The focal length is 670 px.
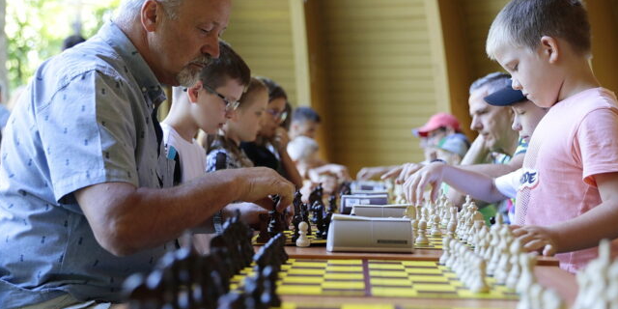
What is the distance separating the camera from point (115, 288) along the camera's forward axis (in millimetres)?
2184

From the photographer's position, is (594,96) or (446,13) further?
(446,13)

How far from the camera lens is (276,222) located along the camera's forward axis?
267cm

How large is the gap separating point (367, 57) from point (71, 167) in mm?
8882

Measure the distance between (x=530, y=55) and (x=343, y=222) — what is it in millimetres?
925

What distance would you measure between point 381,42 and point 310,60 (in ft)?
3.91

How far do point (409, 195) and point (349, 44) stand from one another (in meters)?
7.80

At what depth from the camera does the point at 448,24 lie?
9.55 metres

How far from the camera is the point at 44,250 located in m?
2.14

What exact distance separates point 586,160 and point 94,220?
5.00 ft

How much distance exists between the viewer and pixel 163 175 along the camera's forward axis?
103 inches

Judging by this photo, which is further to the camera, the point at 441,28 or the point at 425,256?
the point at 441,28

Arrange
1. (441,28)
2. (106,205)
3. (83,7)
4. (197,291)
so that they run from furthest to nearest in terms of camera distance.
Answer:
(83,7), (441,28), (106,205), (197,291)

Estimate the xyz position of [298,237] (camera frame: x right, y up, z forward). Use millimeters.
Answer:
(-41, -332, 2704)

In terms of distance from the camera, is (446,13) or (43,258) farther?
(446,13)

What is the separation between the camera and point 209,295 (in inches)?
48.5

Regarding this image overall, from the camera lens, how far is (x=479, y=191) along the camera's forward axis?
10.9ft

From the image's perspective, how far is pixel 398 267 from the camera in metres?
2.04

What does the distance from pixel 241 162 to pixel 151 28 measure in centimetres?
198

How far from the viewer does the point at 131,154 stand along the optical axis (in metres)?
2.04

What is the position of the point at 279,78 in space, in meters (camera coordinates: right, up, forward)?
(-0.45, 1.16, 10.31)

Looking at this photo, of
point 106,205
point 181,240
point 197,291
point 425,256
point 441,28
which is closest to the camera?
point 197,291

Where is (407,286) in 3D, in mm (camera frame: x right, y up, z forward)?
(253, -340, 1729)
